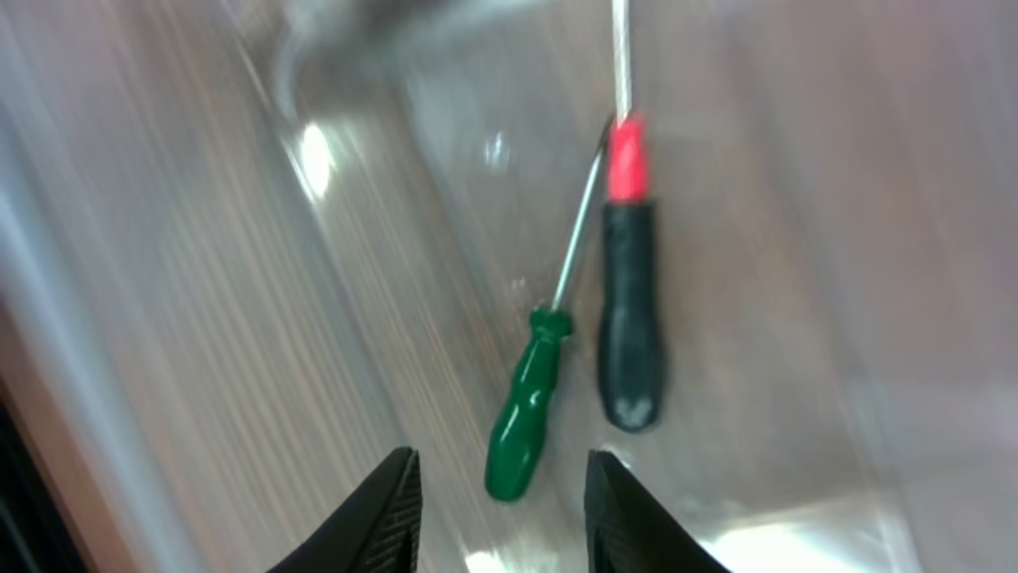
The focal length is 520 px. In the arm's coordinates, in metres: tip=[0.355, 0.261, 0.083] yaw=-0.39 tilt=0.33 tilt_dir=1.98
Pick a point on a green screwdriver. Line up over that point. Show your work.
Green screwdriver: pixel (517, 435)
Where the gripper would land: (568, 331)
Gap right in the picture ~ -0.017 m
Gap up in the picture ~ -0.038 m
Picture right, in the arm's axes = (cos(yaw), sin(yaw)) = (cos(-0.39), sin(-0.39)) = (0.925, -0.380)
Picture up, in the arm's axes = (-sin(yaw), cos(yaw)) = (0.380, 0.925)
Move = gap right * picture right + gap up * picture up = -0.017 * (0.925, -0.380) + (-0.038) * (0.380, 0.925) = (-0.030, -0.029) m
Goal = tip + move = (0.355, 0.261) + (-0.030, -0.029) = (0.325, 0.232) m
Distance to move = sqrt((-0.030)**2 + (-0.029)**2) = 0.042 m
Lined up already (within 0.02 m)? 0.042 >= 0.02, so no
